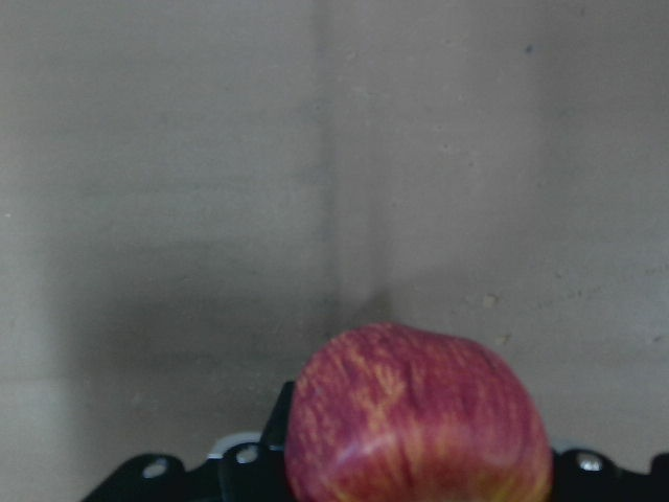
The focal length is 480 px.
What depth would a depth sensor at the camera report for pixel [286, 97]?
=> 0.145 m.
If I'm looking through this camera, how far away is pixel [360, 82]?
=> 0.144 m.
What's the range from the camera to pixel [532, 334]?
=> 0.152 m.
